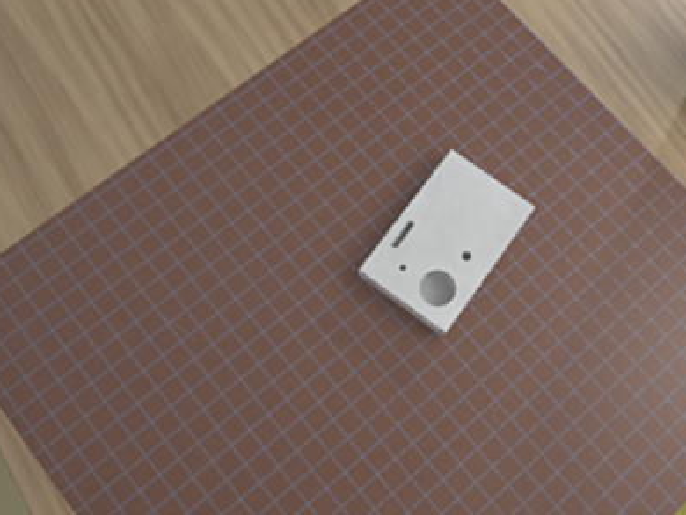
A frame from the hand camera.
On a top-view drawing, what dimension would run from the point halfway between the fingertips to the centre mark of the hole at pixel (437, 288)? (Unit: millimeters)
123
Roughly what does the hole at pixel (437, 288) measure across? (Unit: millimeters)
23
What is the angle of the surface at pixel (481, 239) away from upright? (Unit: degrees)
90
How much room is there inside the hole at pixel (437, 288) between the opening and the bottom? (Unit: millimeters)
16
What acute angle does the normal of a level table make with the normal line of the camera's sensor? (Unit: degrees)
14
